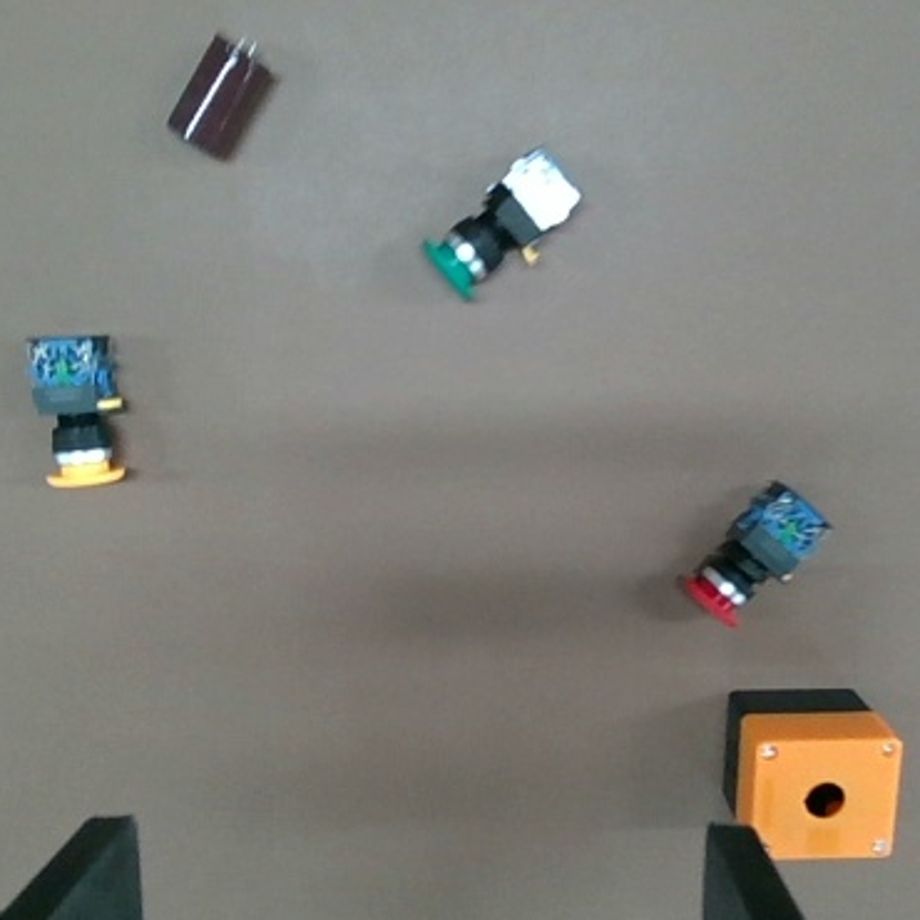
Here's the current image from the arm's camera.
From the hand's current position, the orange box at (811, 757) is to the right.
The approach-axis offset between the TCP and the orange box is 32.9 cm.
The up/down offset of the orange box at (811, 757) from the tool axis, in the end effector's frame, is 11.8 cm down.
